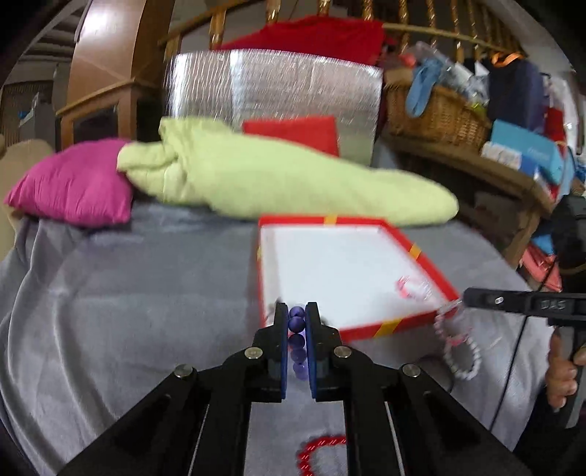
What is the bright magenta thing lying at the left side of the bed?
It is a pillow.
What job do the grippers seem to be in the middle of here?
Putting beaded bracelets in a box
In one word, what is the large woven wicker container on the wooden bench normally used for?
Storage
Need to know the nearer one: the red box at pixel x=366, y=331 or the spot at pixel x=307, y=223.
The red box at pixel x=366, y=331.
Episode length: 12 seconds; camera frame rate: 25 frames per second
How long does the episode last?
The episode lasts 12 seconds.
